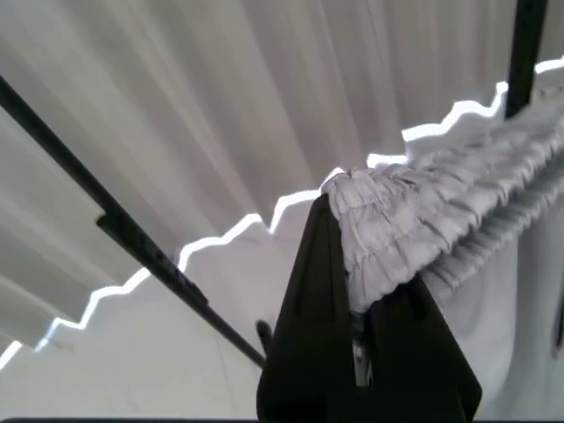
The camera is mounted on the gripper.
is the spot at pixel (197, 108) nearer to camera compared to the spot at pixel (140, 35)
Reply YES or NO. NO.
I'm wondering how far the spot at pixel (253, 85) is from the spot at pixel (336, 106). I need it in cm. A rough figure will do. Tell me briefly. It comes to 30 cm.
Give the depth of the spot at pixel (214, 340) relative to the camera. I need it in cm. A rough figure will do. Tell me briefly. I'd say 124 cm.
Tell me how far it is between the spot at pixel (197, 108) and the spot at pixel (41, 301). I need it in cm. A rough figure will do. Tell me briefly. Around 88 cm, point to point.
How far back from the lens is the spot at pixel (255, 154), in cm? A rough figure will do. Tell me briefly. About 134 cm from the camera.
